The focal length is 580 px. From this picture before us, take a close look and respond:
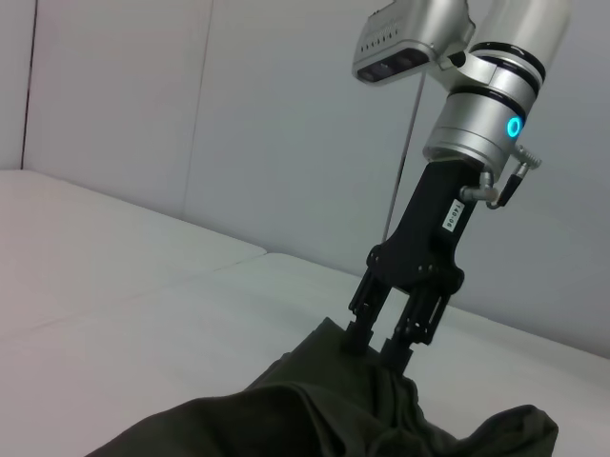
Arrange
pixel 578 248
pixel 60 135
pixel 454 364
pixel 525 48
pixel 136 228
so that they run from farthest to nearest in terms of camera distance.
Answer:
pixel 60 135 → pixel 136 228 → pixel 578 248 → pixel 454 364 → pixel 525 48

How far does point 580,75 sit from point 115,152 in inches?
29.58

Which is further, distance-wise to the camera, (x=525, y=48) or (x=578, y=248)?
(x=578, y=248)

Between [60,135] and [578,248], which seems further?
[60,135]

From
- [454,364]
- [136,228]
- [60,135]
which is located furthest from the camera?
[60,135]

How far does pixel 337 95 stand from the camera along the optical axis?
86.4cm

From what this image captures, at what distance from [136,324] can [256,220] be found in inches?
15.65

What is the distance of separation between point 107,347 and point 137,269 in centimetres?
21.9

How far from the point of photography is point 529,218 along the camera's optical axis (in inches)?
30.83

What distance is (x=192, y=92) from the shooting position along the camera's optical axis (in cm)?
96.6

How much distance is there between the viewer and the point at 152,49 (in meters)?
0.982

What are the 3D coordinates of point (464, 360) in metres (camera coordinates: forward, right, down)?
(0.661, 0.188, 0.146)

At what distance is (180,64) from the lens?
3.168 feet

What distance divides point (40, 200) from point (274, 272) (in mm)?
419

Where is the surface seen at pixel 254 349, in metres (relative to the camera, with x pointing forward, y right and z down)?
(0.579, -0.043, 0.118)

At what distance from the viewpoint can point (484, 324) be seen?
79.9 centimetres

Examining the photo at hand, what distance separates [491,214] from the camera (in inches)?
31.56

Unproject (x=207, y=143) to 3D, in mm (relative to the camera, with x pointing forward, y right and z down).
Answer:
(970, -152, -148)

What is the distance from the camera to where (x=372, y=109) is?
2.776 feet

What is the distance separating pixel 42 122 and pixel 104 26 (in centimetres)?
22.6

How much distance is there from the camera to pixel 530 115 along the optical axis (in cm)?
76.4

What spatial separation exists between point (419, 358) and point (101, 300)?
0.349 metres

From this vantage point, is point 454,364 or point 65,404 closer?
point 65,404
